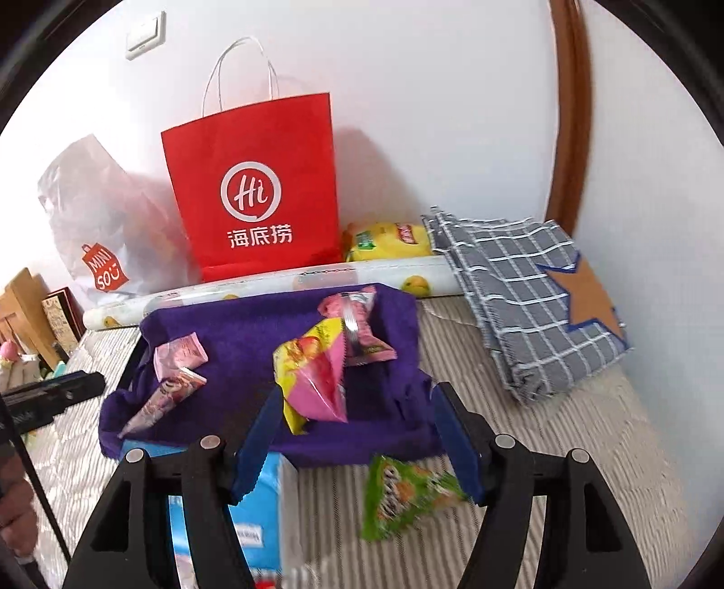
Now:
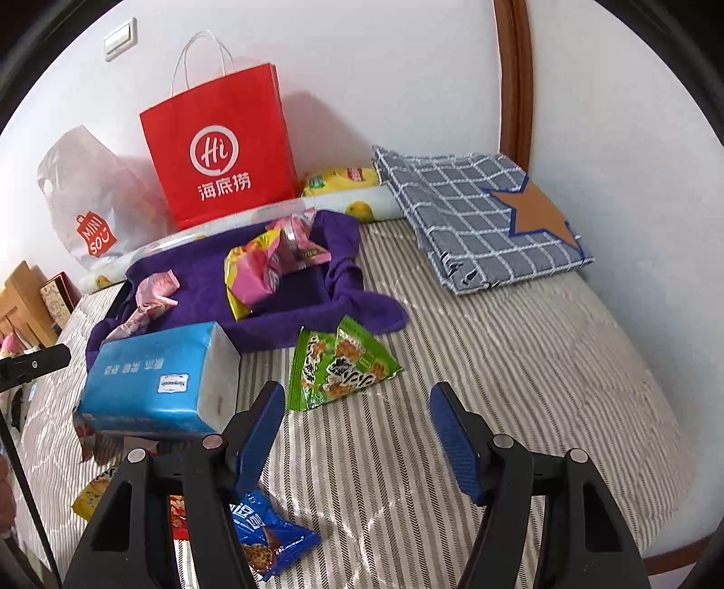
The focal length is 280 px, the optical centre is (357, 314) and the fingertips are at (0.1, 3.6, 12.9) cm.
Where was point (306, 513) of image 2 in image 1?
out of view
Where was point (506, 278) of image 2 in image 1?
[565, 385]
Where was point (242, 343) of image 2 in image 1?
[302, 464]
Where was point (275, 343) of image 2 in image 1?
[340, 463]
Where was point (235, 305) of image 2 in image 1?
[290, 414]
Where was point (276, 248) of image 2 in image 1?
[342, 354]
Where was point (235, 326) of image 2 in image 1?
[298, 452]
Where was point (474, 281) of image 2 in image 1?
[541, 392]
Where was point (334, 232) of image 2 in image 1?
[395, 320]
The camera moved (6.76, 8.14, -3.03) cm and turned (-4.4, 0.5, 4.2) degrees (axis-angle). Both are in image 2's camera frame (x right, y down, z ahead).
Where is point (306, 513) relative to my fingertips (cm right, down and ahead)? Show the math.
Match in image 1: out of view, so can't triangulate
Estimated depth ≈ 14.9 cm
Right of the camera ≈ -3.4 cm
Down from the camera ≈ 13.2 cm
Offset = (right, down, depth) − fingertips = (-3.4, 13.2, 14.9) − (0.1, 3.6, 12.9) = (-3.5, 9.6, 2.0) cm
Between the fingers? no
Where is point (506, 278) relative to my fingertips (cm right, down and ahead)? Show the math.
Match in image 1: (565, 385)
Lens distortion: too large to triangulate
Estimated depth ≈ 27.0 cm
Right of the camera ≈ 16.2 cm
Down from the camera ≈ -4.0 cm
Offset = (right, down, depth) − fingertips = (16.2, -4.0, 27.0) − (0.1, 3.6, 12.9) = (16.1, -7.6, 14.1) cm
Between the fingers? no
